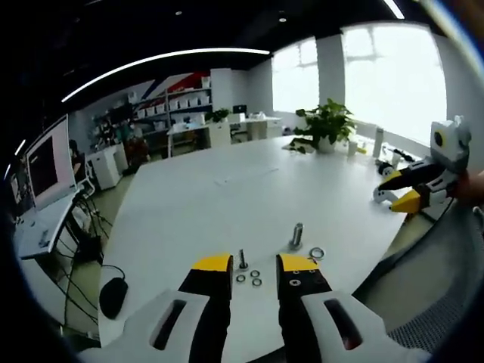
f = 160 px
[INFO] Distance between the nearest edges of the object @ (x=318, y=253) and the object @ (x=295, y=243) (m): 0.023
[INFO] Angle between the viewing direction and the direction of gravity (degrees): 63
